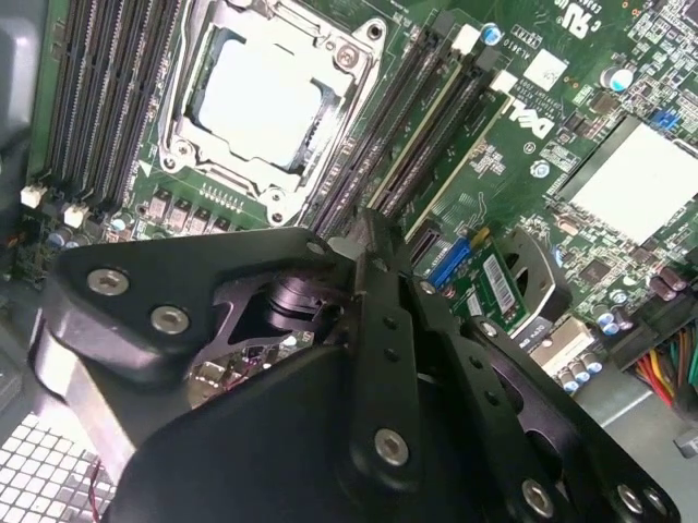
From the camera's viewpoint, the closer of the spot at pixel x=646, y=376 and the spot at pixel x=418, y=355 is the spot at pixel x=418, y=355.
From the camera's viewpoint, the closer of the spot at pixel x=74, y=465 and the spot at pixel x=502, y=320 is the spot at pixel x=502, y=320.
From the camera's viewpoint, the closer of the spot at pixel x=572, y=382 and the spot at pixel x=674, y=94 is the spot at pixel x=674, y=94.
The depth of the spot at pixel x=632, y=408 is 9.0in.
